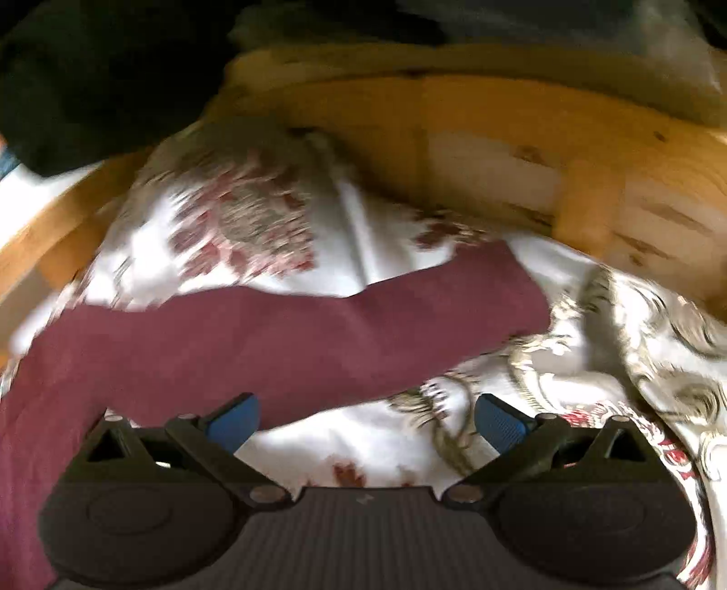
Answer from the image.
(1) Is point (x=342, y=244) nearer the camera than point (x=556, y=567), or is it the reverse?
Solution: point (x=556, y=567)
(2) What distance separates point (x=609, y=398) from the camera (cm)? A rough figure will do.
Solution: 15
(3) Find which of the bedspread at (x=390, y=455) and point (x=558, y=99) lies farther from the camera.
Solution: point (x=558, y=99)
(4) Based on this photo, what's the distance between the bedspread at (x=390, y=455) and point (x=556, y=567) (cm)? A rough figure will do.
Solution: 11
